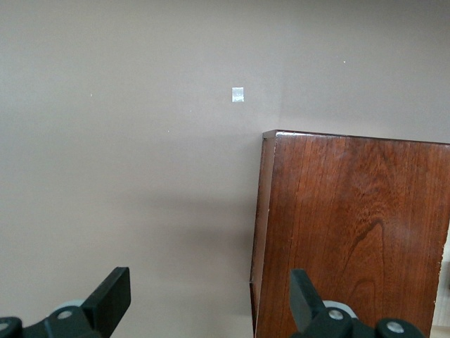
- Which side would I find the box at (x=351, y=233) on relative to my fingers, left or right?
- Right.
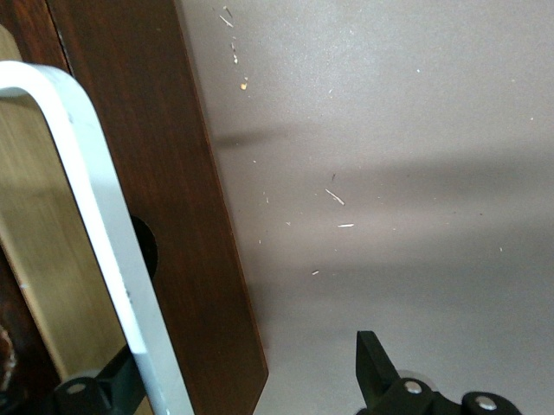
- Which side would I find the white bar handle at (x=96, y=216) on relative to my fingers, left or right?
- Left.
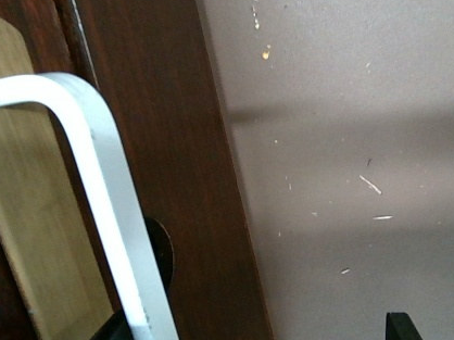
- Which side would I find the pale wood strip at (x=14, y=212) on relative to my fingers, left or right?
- Left.
